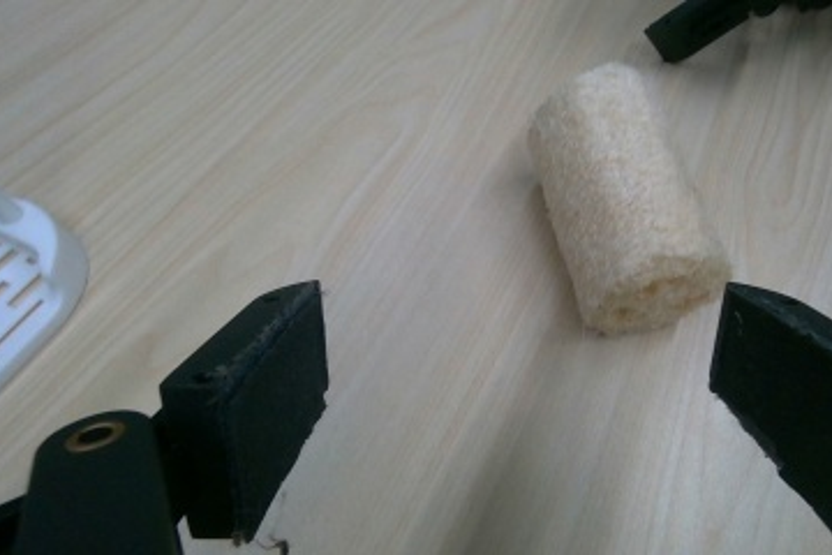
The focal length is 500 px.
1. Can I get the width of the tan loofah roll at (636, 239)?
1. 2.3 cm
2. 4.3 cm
2.
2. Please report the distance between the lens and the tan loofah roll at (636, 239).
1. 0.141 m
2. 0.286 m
1.
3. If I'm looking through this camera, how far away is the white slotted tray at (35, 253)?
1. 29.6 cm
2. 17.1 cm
2.
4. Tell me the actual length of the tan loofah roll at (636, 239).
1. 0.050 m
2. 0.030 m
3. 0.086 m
3.
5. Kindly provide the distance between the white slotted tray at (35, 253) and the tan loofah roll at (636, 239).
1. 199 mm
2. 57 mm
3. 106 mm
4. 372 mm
1.
